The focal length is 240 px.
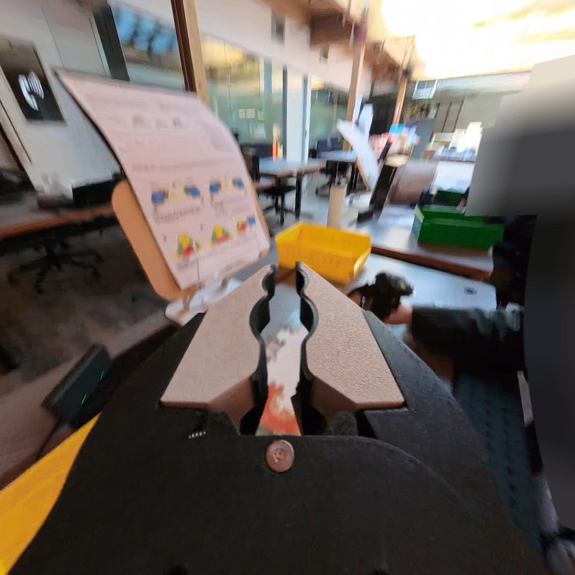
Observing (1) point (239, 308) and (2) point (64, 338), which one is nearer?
(1) point (239, 308)

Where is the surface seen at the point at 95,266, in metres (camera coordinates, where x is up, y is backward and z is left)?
(0.201, -2.325, 1.849)

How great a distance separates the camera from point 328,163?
4730mm

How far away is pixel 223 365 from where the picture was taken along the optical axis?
0.243ft

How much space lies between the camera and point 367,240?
0.880m

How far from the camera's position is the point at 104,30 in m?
3.226

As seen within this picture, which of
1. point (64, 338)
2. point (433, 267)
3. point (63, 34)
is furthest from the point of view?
point (63, 34)

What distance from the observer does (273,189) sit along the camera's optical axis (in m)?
3.313

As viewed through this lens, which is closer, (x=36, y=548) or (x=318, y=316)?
(x=36, y=548)

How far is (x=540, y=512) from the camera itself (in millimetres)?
307

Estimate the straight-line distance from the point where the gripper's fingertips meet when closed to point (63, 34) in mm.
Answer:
5071

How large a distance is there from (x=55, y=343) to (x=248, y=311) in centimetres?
201.8

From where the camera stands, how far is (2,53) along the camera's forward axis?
2651 mm

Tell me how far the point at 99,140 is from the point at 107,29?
135.4 cm

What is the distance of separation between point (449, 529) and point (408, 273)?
35.35 inches

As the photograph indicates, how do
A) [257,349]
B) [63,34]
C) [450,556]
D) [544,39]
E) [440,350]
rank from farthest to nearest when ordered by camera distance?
[544,39] > [63,34] > [440,350] > [257,349] > [450,556]

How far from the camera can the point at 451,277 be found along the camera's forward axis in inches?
32.33

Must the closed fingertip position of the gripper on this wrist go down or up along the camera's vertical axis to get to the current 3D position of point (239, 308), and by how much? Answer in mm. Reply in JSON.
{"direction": "down", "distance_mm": 23}

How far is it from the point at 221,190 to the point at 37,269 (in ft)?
9.056

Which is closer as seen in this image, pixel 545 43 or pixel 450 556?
pixel 450 556

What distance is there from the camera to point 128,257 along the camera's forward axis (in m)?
2.504

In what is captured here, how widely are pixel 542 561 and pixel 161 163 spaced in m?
0.780

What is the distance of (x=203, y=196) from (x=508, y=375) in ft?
2.349

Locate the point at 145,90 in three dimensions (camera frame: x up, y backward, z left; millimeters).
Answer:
(409, -502, 295)

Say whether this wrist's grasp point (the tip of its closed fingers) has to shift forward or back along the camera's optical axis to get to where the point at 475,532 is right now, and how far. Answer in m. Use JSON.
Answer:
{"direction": "back", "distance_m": 0.112}

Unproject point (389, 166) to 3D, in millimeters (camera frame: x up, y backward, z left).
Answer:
(657, -1305, -551)

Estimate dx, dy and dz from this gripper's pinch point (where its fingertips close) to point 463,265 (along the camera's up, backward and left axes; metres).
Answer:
(0.064, -0.702, -0.625)
